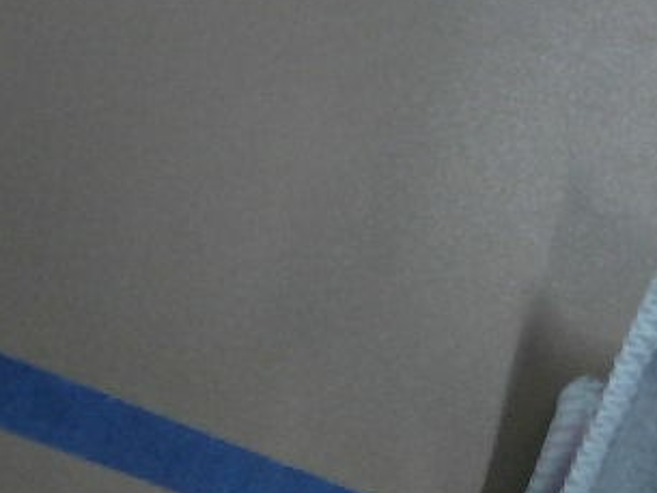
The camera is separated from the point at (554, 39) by 18.4 centimeters.
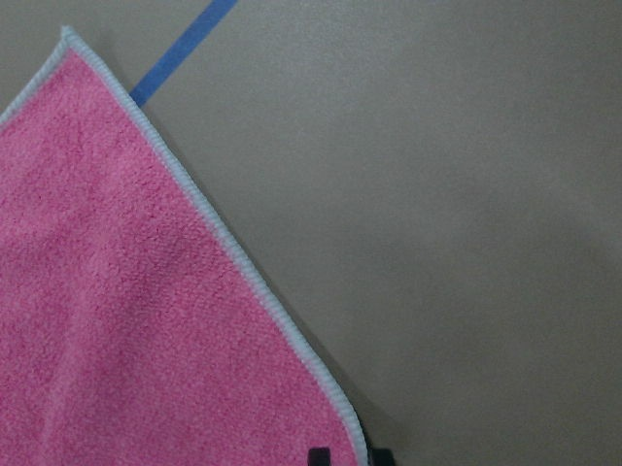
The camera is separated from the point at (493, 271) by 15.9 centimeters.
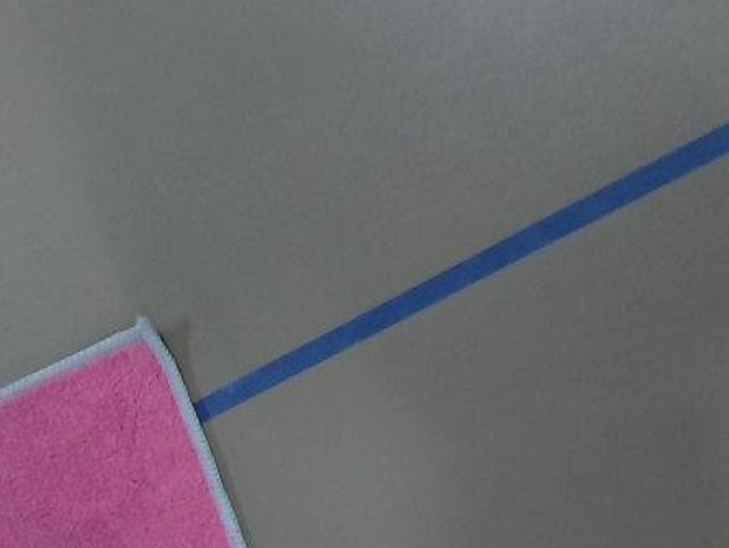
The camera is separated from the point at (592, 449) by 27.9 centimeters.
